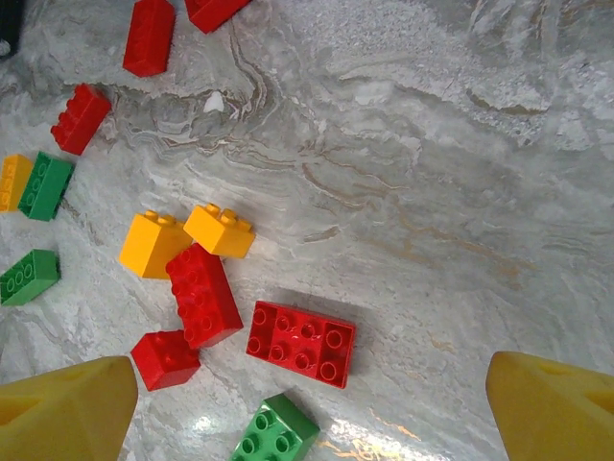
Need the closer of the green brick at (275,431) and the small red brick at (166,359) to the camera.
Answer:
The green brick
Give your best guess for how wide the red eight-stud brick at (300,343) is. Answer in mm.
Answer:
34 mm
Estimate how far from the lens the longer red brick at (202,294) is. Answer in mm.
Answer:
240 mm
